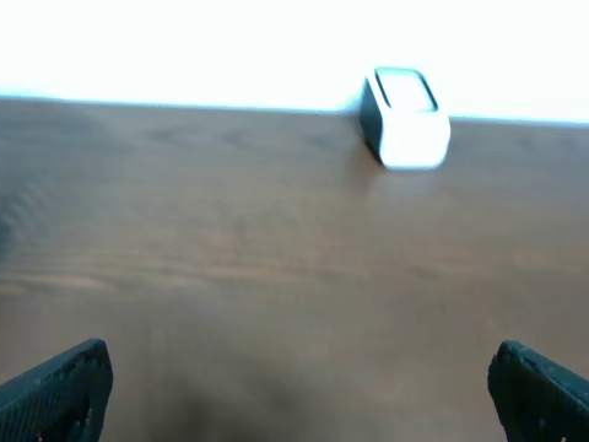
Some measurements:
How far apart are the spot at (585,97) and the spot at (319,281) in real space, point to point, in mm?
651
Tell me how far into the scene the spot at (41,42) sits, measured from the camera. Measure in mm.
515
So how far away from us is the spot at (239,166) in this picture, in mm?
469
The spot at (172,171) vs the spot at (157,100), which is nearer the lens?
spot at (172,171)
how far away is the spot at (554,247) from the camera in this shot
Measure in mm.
405
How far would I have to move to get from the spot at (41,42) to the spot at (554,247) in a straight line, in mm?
659
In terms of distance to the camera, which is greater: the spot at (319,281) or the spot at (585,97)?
spot at (585,97)
